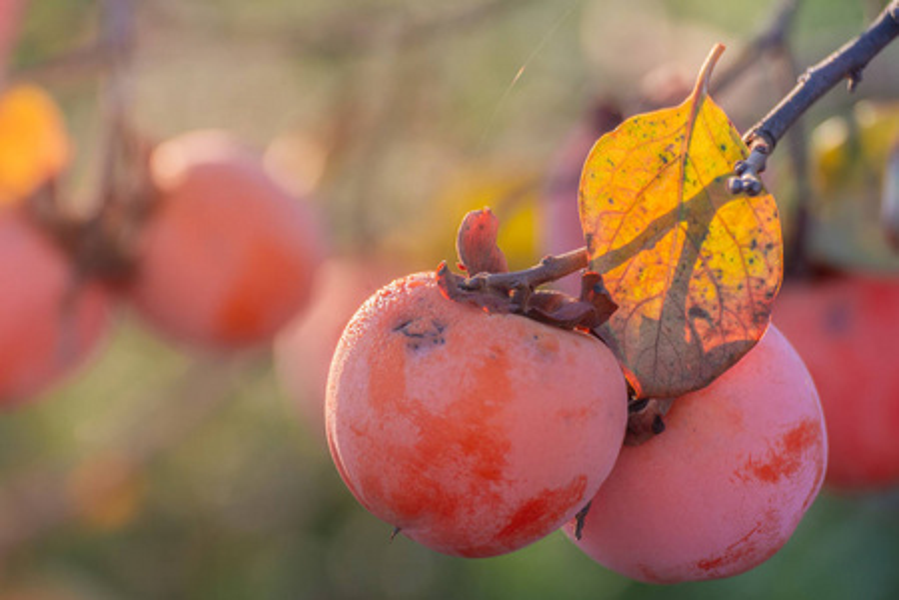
Query: Any idea how wide the yellow autumn leaf @ (680, 245) is? Spell it out.
Result: Four centimetres
Query: size check: the persimmon calyx @ (522, 283) or the yellow autumn leaf @ (680, 245), which wins?
Result: The yellow autumn leaf
Query: Do you know how wide the ripe orange persimmon @ (470, 419) is? Spell it out.
Result: Six centimetres
Query: Estimate how far from the lens the persimmon calyx @ (522, 283) is. Spell it out.
Result: Thirty-seven centimetres
Query: What's the distance from my viewpoint to the brown stem @ (532, 273)? Spell it out.
Result: Thirty-seven centimetres
